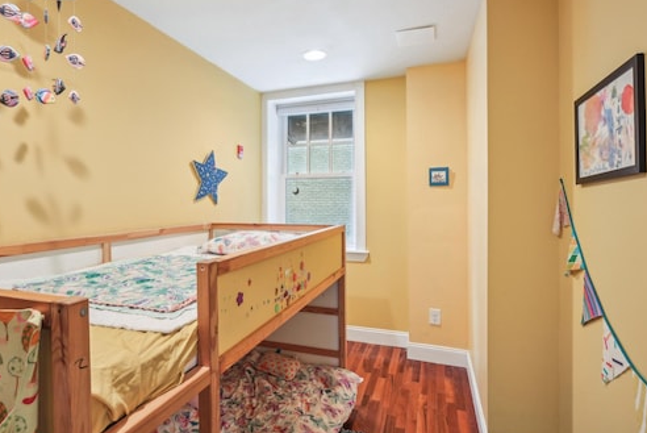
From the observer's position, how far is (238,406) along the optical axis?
1893mm

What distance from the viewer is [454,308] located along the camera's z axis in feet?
9.87

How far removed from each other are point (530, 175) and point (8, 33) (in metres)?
2.38

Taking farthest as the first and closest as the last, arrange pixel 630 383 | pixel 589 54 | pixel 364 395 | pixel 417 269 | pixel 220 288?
1. pixel 417 269
2. pixel 364 395
3. pixel 589 54
4. pixel 630 383
5. pixel 220 288

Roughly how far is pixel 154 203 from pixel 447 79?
2.38 m

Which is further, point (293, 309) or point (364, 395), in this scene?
point (364, 395)

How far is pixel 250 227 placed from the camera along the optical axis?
2.72 m

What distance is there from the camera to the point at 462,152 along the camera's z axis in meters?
2.94

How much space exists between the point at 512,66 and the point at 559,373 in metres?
1.44

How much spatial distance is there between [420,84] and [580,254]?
191 cm

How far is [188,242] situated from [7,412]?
1986mm

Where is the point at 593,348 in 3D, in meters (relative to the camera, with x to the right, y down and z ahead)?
(0.98, 0.48, 1.48)

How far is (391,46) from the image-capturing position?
103 inches

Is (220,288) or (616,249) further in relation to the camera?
(616,249)

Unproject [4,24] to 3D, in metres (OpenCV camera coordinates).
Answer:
(-1.32, -0.80, 1.36)

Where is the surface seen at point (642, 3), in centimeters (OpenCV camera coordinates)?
(87, -59, 109)

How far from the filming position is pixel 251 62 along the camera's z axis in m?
2.81

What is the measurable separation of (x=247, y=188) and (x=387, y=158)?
1.30 meters

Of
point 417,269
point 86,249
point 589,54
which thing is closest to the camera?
point 589,54

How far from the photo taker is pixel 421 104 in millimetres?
3030

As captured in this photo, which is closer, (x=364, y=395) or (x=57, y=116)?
(x=57, y=116)

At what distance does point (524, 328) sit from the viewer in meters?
1.88

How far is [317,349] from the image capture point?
236cm
